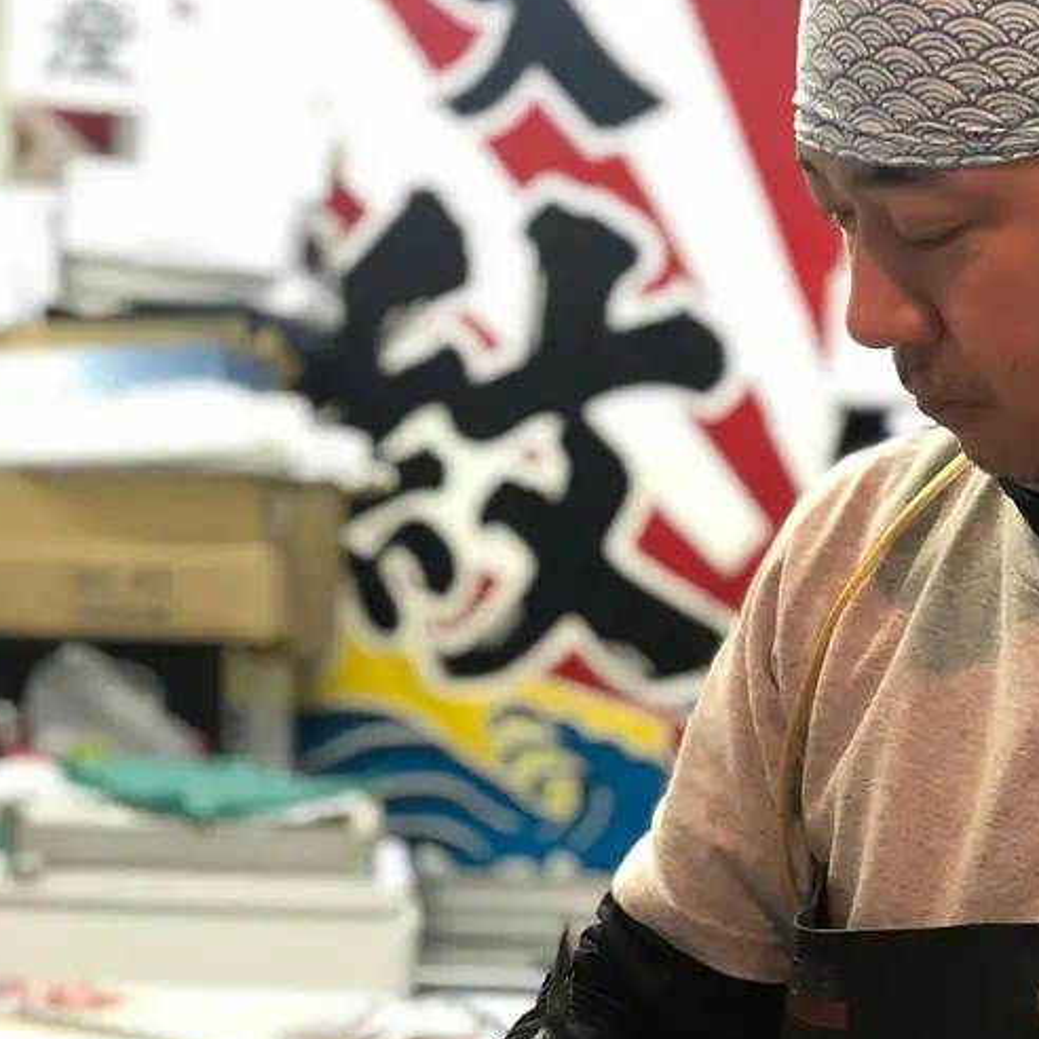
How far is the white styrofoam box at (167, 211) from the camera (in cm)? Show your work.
Edge pixels: (62, 208), (300, 223)
Actual span ~ 39.1 cm
Span in the image = sqrt((300 - 62)**2 + (223 - 208)**2) = 238 px
Focal length ~ 1970 px
Distance = focal length * actual span / span in the image = 1970 * 39.1 / 238 = 323.6 cm
